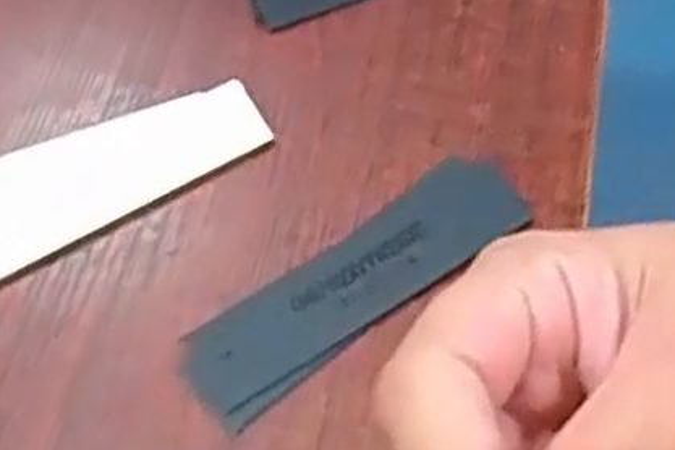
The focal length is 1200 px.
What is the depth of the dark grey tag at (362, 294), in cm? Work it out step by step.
Edge pixels: (197, 395), (503, 172)
Real span: about 13.2 cm
Span in the image = sqrt((503 - 197)^2 + (395 - 172)^2) = 379 px
Depth = focal length * real span / span in the image = 1200 * 13.2 / 379 = 41.8 cm
